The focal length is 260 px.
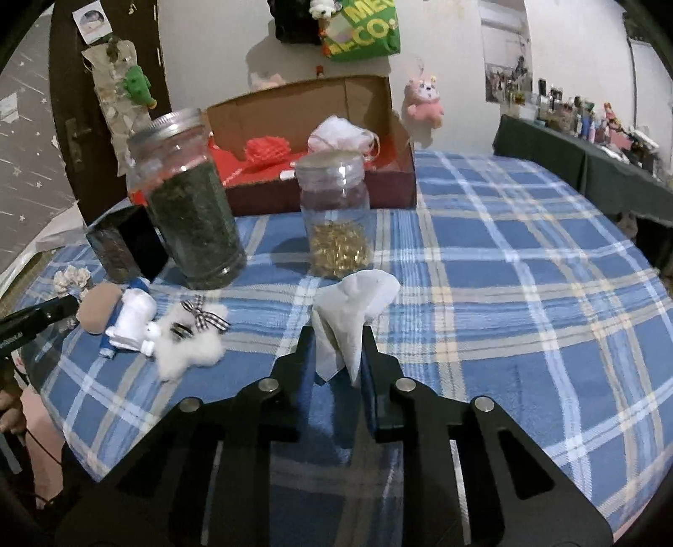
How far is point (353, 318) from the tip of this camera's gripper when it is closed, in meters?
0.028

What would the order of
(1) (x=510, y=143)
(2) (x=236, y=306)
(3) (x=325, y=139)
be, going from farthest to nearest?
(1) (x=510, y=143), (3) (x=325, y=139), (2) (x=236, y=306)

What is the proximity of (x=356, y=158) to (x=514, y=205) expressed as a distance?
212 mm

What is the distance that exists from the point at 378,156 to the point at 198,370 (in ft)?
1.224

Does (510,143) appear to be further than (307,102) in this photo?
Yes

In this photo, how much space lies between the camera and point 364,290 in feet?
0.398

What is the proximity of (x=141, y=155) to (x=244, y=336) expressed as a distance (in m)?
0.129

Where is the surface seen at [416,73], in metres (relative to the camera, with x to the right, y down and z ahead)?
(0.392, -0.928, 0.933)

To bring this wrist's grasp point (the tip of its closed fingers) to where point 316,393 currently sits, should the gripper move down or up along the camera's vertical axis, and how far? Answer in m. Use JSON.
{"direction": "down", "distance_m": 0.023}

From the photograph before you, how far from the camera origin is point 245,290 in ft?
0.577

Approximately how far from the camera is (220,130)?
44.0 centimetres

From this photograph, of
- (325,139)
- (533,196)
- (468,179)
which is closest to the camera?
(533,196)

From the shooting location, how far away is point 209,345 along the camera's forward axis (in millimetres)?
130

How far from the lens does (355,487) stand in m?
0.075

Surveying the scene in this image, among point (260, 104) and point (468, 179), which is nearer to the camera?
point (468, 179)

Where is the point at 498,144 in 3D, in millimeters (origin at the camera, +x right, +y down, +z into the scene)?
(849, -640, 1032)

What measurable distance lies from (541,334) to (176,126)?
0.809 ft

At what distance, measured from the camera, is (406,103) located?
1.044 m

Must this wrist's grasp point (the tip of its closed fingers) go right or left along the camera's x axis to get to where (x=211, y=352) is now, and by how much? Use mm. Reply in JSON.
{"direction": "left", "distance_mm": 69}

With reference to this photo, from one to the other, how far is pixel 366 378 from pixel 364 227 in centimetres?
10.1

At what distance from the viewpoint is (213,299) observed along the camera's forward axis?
171mm

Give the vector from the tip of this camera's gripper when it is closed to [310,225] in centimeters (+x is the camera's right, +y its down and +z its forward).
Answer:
(-1.6, -6.3, 3.2)

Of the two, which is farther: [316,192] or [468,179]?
[468,179]

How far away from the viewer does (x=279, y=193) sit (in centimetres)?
24.0

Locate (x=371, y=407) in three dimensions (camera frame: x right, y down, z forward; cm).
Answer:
(1.2, 4.4, 7.3)

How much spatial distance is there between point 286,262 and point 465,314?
0.132m

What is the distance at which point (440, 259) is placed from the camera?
6.95 inches
